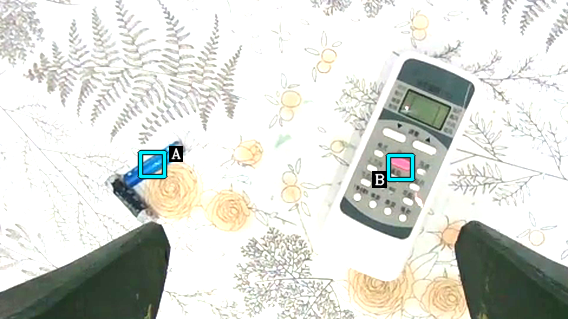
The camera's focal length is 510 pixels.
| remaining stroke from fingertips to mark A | 13.3 cm |
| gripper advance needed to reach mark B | 11.2 cm |
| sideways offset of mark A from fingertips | left by 10.4 cm |
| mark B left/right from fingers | right by 5.1 cm |
